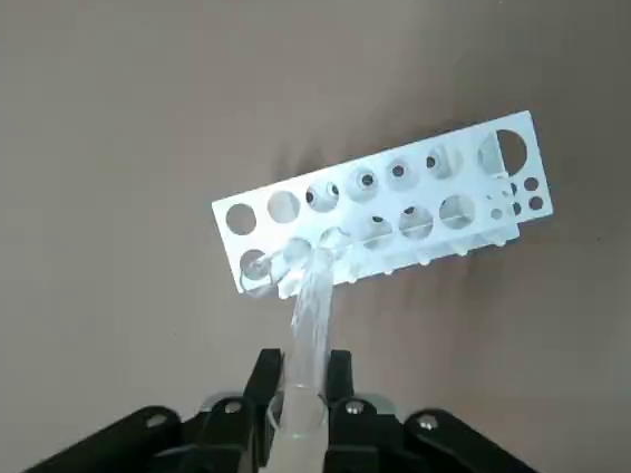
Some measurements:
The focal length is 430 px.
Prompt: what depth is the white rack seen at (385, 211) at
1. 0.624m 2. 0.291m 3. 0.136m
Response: 2

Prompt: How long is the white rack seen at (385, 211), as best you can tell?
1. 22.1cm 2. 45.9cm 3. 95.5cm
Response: 1

